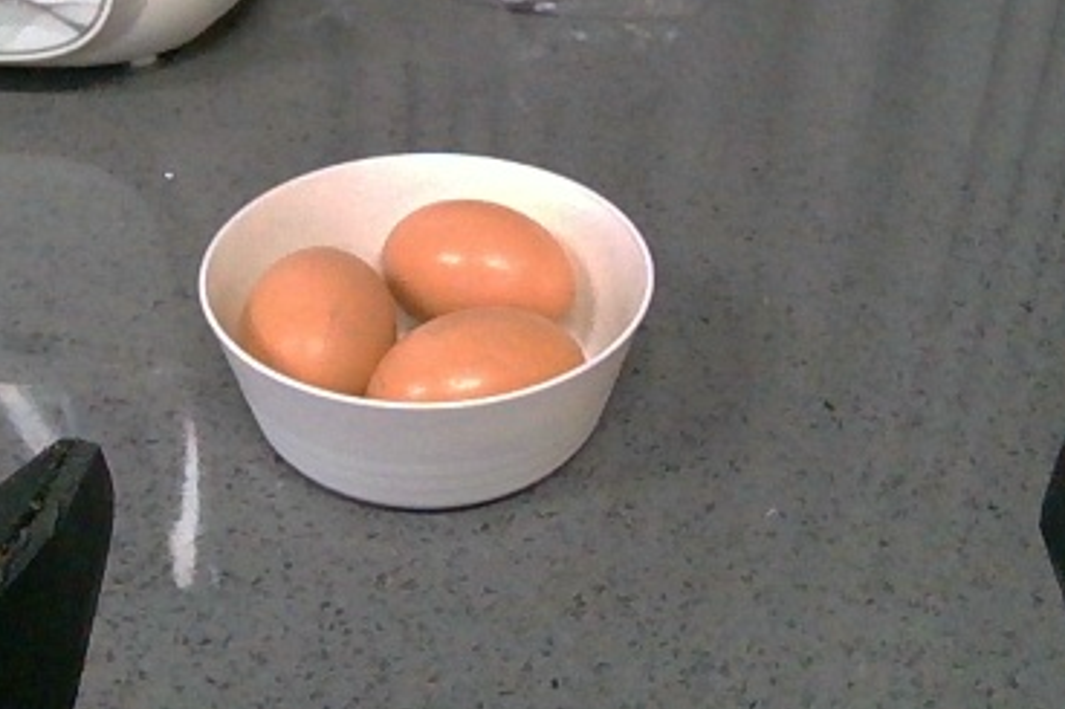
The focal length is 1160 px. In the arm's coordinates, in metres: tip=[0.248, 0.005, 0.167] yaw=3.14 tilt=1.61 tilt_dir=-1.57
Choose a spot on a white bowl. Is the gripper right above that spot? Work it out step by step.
White bowl: at (418, 444)
Going straight down, the gripper lands: below the picture
Gap right in the picture ~ -0.020 m
Gap up in the picture ~ 0.129 m
Picture right, in the arm's axes = (cos(yaw), sin(yaw)) = (cos(3.14), sin(3.14)) = (-1.000, 0.002)
Picture up, in the arm's axes = (-sin(yaw), cos(yaw)) = (-0.002, -1.000)
Move = gap right * picture right + gap up * picture up = -0.020 * (-1.000, 0.002) + 0.129 * (-0.002, -1.000) = (0.020, -0.129) m
Goal = tip + move = (0.248, 0.005) + (0.020, -0.129) = (0.268, -0.124) m
Length of the move = sqrt(0.020**2 + (-0.129)**2) = 0.131 m
Lined up (within 0.02 m)? 0.131 >= 0.02, so no
